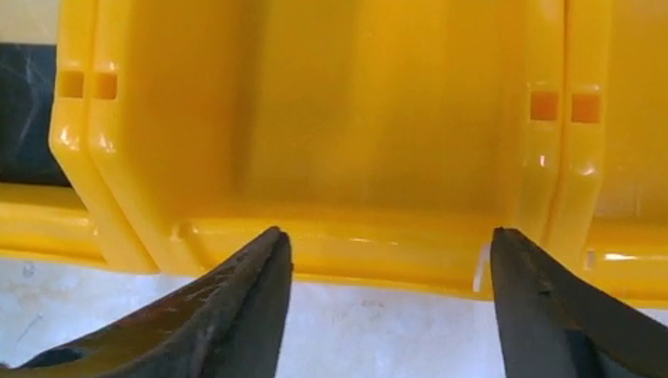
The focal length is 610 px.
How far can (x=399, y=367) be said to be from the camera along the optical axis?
22.7 centimetres

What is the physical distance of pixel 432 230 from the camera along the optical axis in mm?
183

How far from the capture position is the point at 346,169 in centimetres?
23.1

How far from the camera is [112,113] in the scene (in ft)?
0.537

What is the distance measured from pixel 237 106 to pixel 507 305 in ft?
0.478

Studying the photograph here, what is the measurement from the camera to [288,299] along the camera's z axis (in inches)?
5.87

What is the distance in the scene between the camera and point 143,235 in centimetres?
19.3

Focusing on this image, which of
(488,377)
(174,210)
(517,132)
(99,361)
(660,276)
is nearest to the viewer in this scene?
(99,361)

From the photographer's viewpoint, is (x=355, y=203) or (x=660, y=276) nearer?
(x=660, y=276)

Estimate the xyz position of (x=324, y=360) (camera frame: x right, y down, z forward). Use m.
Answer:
(-0.003, 0.063, 0.233)

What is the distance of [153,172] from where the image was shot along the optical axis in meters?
0.181

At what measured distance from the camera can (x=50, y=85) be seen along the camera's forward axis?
24.0 cm

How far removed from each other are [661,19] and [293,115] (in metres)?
0.140

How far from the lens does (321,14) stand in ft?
0.761

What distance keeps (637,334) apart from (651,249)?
0.102m

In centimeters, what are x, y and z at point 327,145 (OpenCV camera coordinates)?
(-0.2, -1.7, 23.2)

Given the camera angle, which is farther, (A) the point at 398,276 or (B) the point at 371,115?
(B) the point at 371,115

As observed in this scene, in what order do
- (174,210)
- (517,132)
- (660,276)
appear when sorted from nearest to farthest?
(517,132)
(660,276)
(174,210)

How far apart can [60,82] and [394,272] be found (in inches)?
4.22

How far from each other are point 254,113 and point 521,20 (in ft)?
0.386

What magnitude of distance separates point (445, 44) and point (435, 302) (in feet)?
0.313

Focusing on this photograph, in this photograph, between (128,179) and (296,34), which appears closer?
(128,179)

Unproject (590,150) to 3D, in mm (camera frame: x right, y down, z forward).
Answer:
(61, -9, 139)
